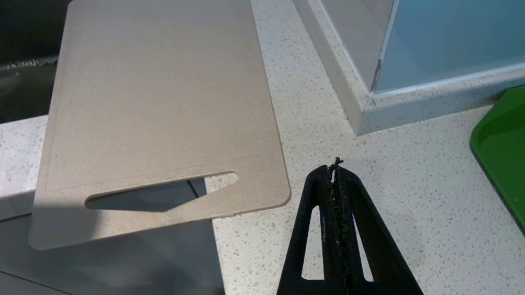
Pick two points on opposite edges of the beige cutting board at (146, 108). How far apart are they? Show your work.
True size: about 24.7 cm
Edge pixels: (47, 127), (267, 86)
Size in the image = sqrt((267 - 47)^2 + (127 - 86)^2) = 224 px
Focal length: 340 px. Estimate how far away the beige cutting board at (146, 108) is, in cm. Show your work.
Depth = focal length * true size / size in the image = 340 * 24.7 / 224 = 37.5 cm
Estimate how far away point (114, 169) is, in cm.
34.4
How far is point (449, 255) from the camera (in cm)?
30.3
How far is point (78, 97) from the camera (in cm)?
38.9
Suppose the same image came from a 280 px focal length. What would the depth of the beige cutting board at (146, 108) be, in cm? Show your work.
Depth = focal length * true size / size in the image = 280 * 24.7 / 224 = 30.9 cm
